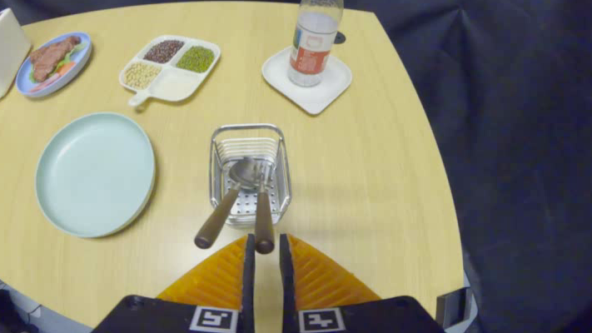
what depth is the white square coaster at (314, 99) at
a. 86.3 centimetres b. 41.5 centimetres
b
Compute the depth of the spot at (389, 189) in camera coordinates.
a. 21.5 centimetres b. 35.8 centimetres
b
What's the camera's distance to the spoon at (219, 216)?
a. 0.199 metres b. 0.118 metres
a
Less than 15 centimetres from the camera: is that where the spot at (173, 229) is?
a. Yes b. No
b
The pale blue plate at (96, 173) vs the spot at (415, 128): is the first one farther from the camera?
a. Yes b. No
b
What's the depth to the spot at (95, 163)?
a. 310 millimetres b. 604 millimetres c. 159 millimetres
a
